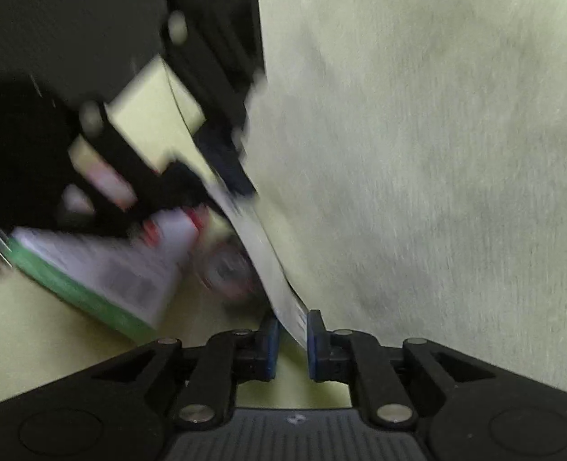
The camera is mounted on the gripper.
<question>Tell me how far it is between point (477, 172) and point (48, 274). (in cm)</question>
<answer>Approx. 18.6 cm</answer>
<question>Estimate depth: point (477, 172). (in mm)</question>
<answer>Approx. 112 mm</answer>
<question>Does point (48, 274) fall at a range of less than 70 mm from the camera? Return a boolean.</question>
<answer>False</answer>
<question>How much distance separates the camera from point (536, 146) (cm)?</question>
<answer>Approx. 9.4 cm</answer>
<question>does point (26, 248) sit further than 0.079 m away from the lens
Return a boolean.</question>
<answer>True</answer>
